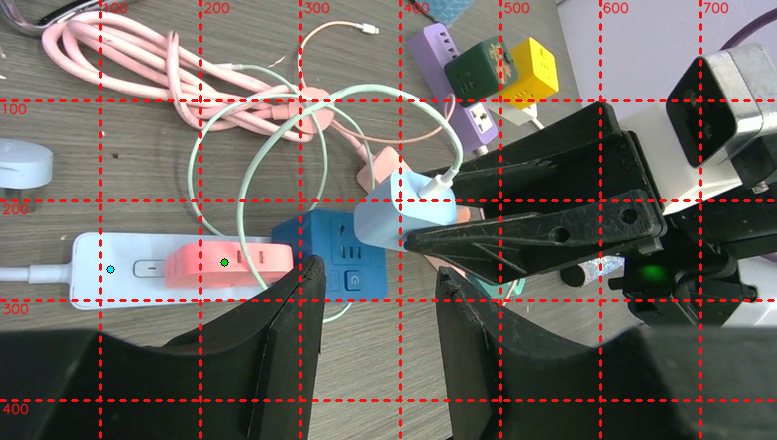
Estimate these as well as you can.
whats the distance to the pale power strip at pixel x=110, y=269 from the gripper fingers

The separation between the fingertips and the pale power strip at pixel x=110, y=269 measures 0.173m.

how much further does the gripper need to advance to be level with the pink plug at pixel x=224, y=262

Along the gripper's pointing direction, the pink plug at pixel x=224, y=262 lies ahead of the fingertips by 0.036m.

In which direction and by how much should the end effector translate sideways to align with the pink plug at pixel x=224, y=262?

The TCP must translate sideways to align with the pink plug at pixel x=224, y=262, by 0.083m to the left.

